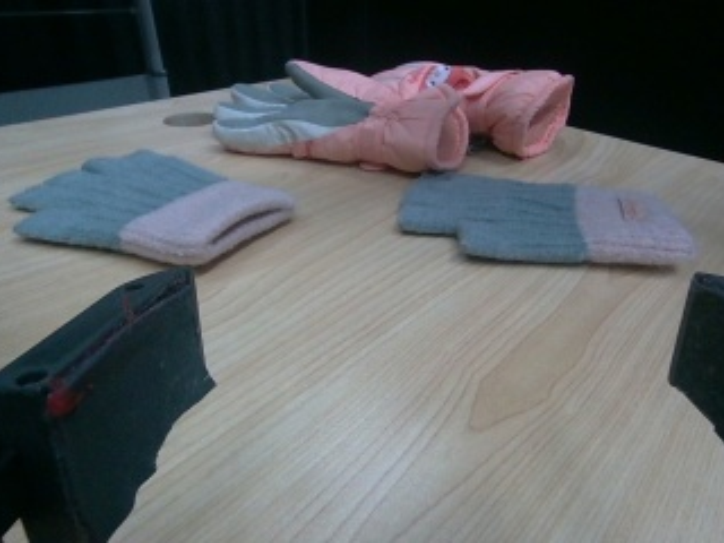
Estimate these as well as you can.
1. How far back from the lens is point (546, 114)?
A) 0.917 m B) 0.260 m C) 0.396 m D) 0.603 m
C
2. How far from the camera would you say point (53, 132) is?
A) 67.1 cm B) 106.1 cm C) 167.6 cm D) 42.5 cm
D
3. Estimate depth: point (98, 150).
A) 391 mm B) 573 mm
A
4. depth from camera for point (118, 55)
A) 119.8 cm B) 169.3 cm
B
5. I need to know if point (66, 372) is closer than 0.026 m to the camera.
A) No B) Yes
A
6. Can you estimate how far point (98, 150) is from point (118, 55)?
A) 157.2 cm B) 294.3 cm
A
